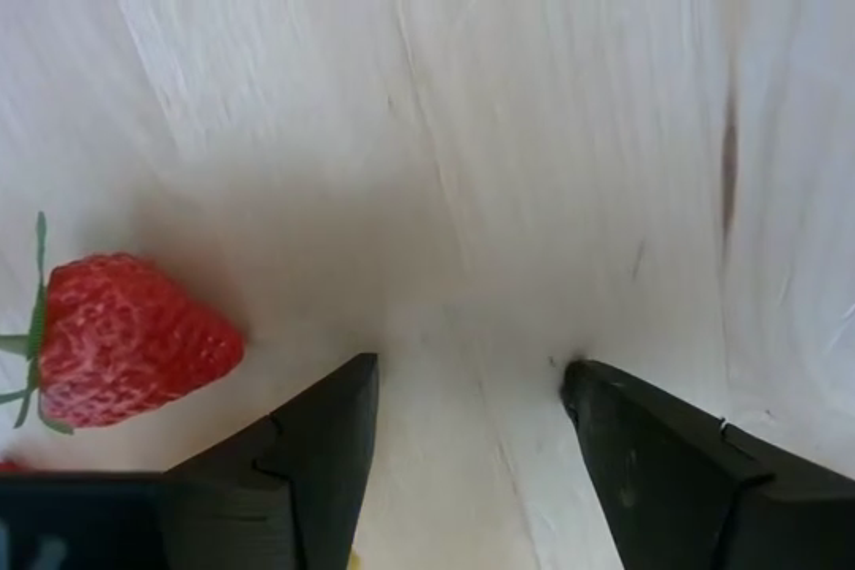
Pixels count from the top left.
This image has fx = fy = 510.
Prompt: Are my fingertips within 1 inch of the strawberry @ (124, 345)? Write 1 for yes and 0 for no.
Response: 0

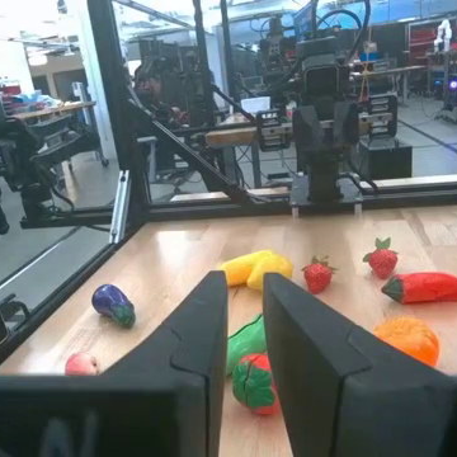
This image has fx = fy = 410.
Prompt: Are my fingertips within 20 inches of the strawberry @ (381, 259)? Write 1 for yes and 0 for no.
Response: 1

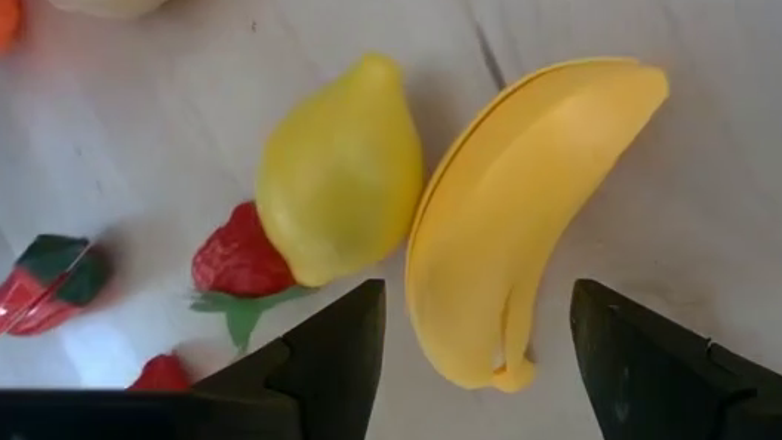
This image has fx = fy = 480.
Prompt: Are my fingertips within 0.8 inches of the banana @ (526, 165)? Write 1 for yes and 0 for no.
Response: 0

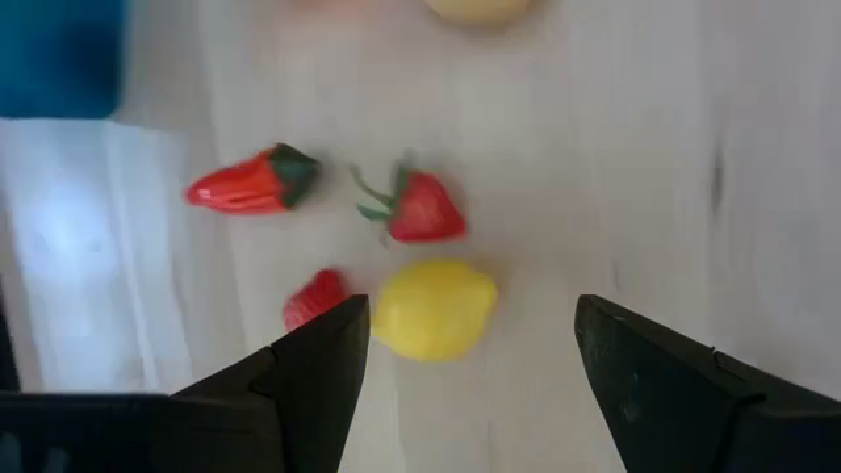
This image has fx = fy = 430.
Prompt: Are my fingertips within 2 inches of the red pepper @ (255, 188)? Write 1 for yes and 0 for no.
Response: 0

